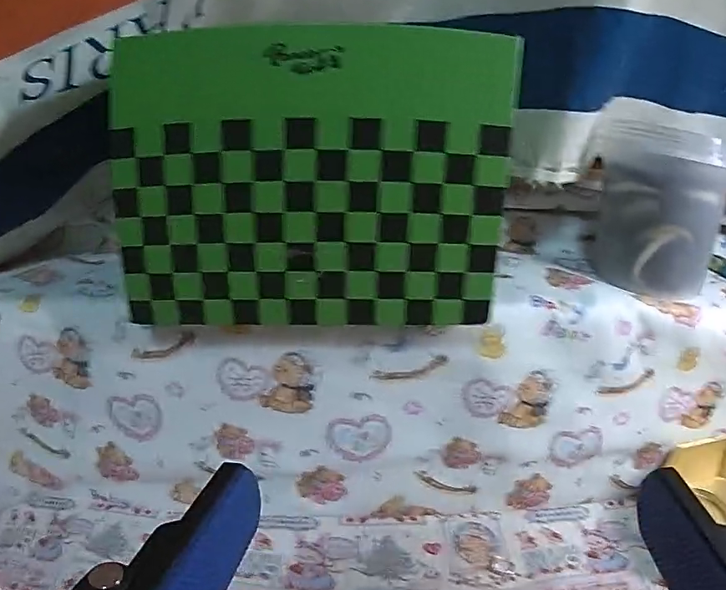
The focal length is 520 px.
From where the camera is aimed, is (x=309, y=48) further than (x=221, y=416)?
No

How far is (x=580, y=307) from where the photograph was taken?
0.255 metres

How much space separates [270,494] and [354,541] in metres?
0.058

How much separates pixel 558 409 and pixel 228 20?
11.56 inches

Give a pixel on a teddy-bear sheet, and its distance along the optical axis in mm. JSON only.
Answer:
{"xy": [363, 405], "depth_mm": 271}

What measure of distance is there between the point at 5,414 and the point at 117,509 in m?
0.097

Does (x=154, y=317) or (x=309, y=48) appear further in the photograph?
(x=154, y=317)

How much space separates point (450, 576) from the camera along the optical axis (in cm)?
25.0

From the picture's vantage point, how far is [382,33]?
18.3 centimetres

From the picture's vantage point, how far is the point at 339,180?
20.5cm

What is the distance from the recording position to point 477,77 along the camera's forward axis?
0.621 feet

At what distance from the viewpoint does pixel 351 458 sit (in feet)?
0.924

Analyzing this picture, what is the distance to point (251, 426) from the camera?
27.2cm

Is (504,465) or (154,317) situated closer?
(154,317)

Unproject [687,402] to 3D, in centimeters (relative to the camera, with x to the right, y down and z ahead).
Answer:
(20.7, 6.8, 27.7)

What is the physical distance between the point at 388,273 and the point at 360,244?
0.018 metres

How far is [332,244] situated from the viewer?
0.216 m

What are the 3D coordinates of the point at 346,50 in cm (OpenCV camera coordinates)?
(-0.9, -9.5, 18.5)
